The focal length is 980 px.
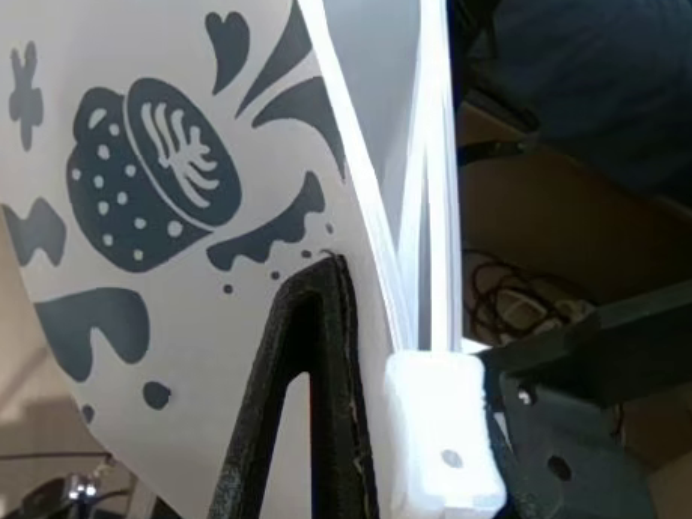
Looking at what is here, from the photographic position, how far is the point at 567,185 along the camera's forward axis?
1.800m

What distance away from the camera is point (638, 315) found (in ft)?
0.990

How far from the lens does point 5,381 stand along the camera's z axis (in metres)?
1.162

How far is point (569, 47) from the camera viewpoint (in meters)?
1.491
